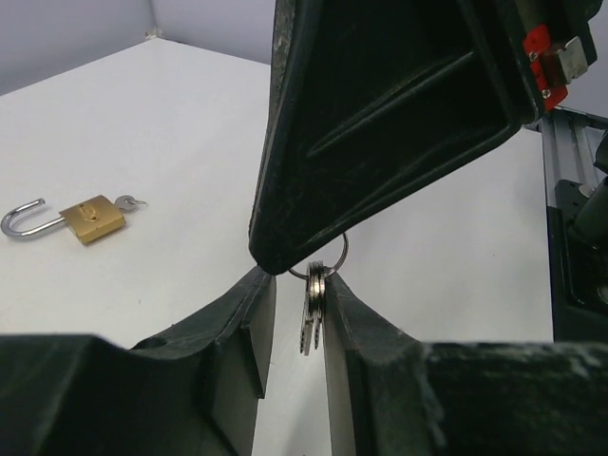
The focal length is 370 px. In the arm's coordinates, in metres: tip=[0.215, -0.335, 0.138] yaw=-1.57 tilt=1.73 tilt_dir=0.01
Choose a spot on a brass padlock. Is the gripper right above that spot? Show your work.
Brass padlock: pixel (91, 218)
Where the gripper would land: (296, 272)
Error right in the image ~ -0.179 m
Error up in the image ~ 0.145 m
Image right, in the arm's axes = (cos(yaw), sin(yaw)) = (cos(-1.57), sin(-1.57)) = (0.001, -1.000)
Image up, in the arm's axes = (-sin(yaw), cos(yaw)) = (1.000, 0.001)
Move = error right * image right + error up * image up = -0.179 * (0.001, -1.000) + 0.145 * (1.000, 0.001) = (0.145, 0.179) m
New position = tip + move = (0.215, -0.335) + (0.145, 0.179) = (0.360, -0.156) m
Length of the move = sqrt(0.145**2 + 0.179**2) = 0.230 m
Lined up (within 0.02 m)? 0.230 >= 0.02, so no
